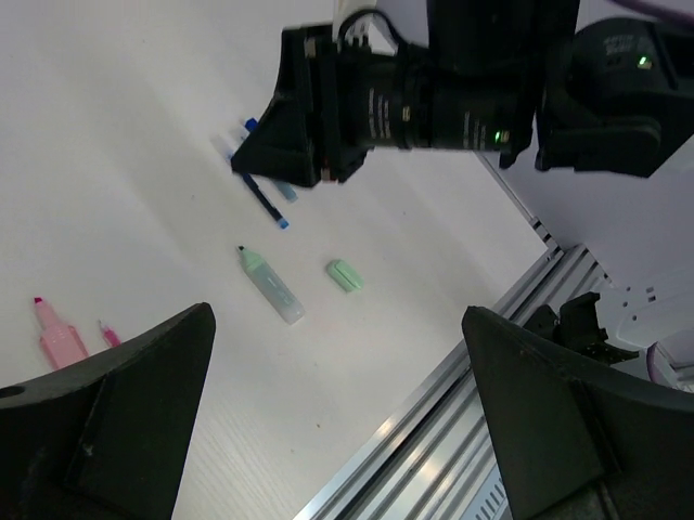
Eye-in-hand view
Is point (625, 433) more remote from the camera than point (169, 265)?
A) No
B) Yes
A)
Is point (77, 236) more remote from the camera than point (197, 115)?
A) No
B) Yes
A)
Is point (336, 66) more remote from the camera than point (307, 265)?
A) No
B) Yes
A)
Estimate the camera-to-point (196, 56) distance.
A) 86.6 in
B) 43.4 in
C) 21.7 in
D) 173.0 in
C)
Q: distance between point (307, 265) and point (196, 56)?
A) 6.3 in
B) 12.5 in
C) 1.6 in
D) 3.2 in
B)
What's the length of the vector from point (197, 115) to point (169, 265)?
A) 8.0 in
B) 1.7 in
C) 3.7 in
A)
